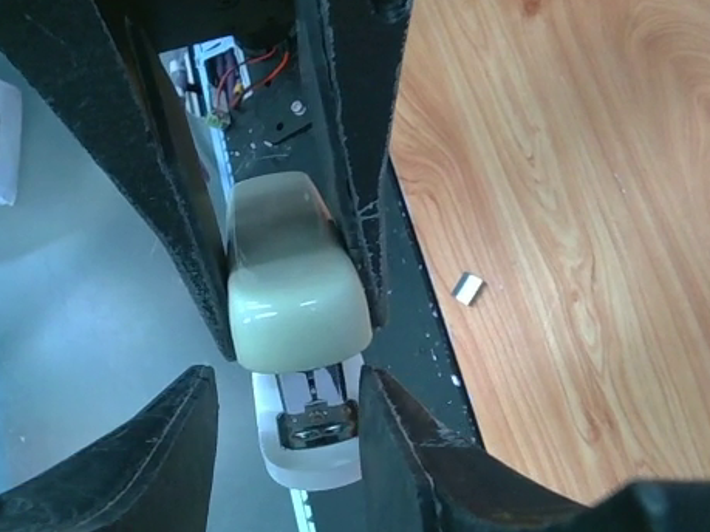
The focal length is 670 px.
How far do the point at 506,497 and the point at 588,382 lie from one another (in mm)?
312

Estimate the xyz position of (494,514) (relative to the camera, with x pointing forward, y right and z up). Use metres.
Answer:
(0.067, 0.014, -0.025)

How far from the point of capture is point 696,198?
0.36 metres

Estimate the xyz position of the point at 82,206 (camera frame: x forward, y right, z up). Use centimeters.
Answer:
(58.7, -24.9, 5.5)

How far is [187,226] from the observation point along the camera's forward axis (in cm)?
12.8

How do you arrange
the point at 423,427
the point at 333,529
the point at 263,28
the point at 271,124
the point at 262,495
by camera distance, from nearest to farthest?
the point at 423,427 < the point at 263,28 < the point at 333,529 < the point at 262,495 < the point at 271,124

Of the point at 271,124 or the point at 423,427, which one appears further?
the point at 271,124

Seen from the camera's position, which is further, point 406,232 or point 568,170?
point 406,232

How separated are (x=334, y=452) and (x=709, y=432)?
26.2cm

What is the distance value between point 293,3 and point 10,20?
0.254ft

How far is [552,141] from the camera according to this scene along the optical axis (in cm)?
40.5

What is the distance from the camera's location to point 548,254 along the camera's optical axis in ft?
1.28

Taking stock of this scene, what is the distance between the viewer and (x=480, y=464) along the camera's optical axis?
88mm

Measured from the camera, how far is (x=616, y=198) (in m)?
0.38

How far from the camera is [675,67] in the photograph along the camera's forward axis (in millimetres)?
382

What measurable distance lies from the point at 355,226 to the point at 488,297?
27.6 cm

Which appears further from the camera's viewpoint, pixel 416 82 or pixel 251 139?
pixel 251 139

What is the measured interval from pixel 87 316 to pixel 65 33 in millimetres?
503

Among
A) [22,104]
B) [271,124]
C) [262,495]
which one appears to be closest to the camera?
[262,495]

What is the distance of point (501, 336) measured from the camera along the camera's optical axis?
1.286 feet

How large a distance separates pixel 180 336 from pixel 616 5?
14.32 inches

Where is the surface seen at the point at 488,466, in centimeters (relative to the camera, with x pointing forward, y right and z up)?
(8.8, 1.7, -2.6)

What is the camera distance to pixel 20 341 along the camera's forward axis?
590 mm
